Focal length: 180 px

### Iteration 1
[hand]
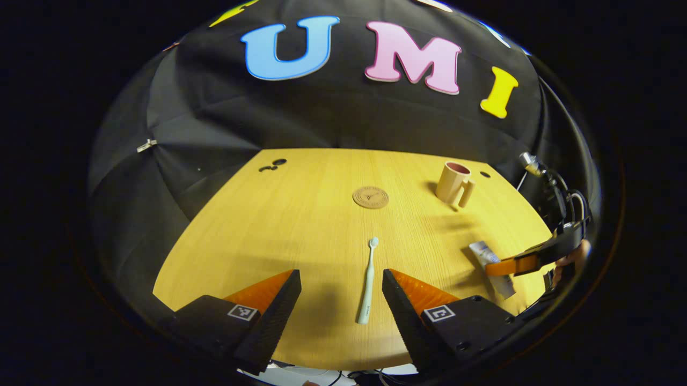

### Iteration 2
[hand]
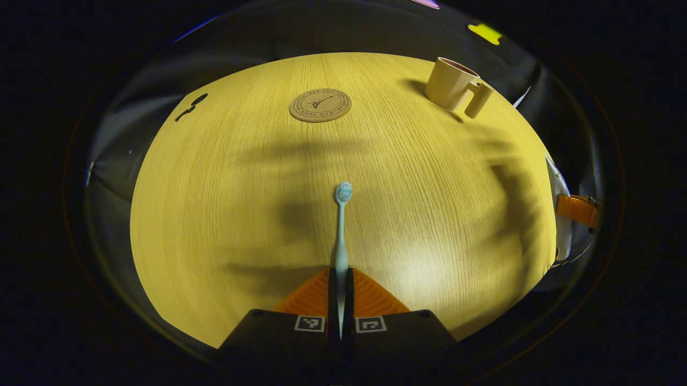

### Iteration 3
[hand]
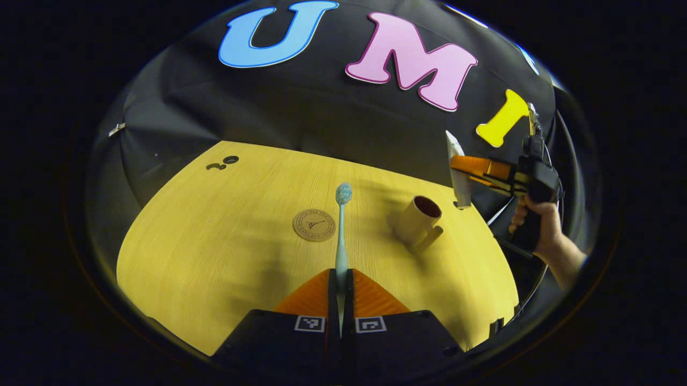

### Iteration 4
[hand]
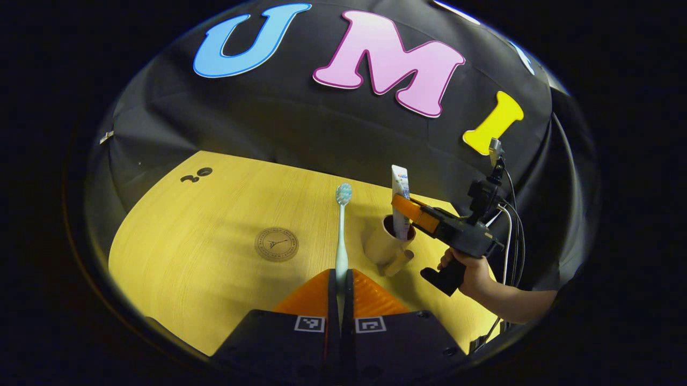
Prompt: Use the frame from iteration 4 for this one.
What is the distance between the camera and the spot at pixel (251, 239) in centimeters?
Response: Looks like 30.4 cm.

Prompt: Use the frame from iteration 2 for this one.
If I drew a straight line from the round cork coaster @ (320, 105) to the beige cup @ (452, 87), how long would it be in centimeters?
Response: 21.1 cm or so.

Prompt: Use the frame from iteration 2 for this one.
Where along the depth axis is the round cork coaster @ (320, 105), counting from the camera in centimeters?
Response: 21.1 cm, roughly.

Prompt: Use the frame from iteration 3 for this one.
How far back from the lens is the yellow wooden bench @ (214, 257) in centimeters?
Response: I'd say 22.2 cm.

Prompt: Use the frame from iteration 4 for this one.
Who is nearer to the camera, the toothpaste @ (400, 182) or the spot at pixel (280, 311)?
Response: It's the spot at pixel (280, 311).

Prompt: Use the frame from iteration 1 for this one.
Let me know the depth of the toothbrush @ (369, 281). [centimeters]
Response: Somewhere near 23.0 cm.

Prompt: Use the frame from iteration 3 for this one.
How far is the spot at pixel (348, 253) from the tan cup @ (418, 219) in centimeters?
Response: Best guess: 16.1 cm.

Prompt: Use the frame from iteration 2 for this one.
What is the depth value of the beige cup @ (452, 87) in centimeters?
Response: 17.3 cm.

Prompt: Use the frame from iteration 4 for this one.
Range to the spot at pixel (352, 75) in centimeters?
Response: Looks like 31.4 cm.

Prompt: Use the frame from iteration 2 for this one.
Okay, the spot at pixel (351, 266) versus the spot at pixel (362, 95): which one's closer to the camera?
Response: The spot at pixel (351, 266), by the look of it.

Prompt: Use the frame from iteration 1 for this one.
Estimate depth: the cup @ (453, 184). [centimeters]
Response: Estimated at 36.4 cm.

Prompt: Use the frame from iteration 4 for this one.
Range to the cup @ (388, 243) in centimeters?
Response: That's 29.1 cm.

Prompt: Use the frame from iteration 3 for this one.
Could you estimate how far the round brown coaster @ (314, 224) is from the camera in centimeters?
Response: It's roughly 34.9 cm from the lens.

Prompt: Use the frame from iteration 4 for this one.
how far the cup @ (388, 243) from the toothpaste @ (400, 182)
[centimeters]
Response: My estimate is 12.5 cm.

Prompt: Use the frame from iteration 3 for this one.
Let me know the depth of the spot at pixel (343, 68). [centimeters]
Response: 32.3 cm, roughly.

